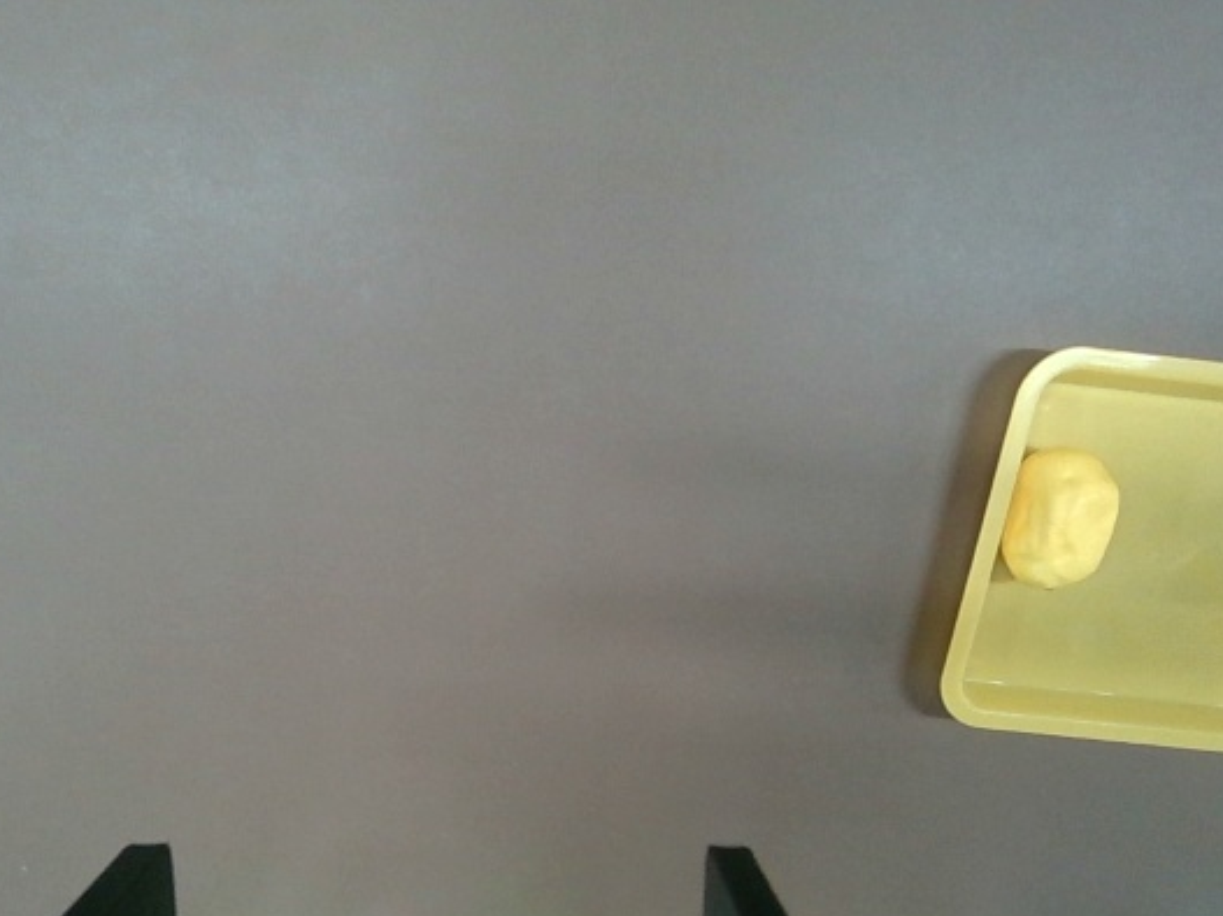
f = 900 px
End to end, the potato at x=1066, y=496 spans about 4 inches.
